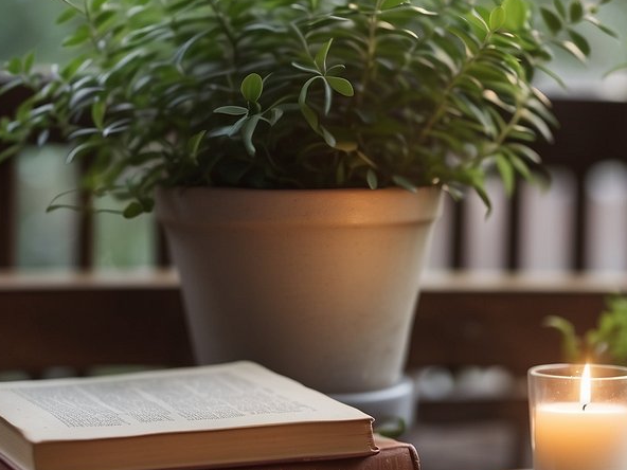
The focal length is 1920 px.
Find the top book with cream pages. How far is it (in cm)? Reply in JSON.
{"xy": [158, 422], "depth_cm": 92.4}
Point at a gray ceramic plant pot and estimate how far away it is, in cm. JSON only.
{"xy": [302, 278], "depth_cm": 111.9}
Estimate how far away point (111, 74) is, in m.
1.124
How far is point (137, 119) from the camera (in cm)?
116.8
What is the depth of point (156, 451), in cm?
90.5
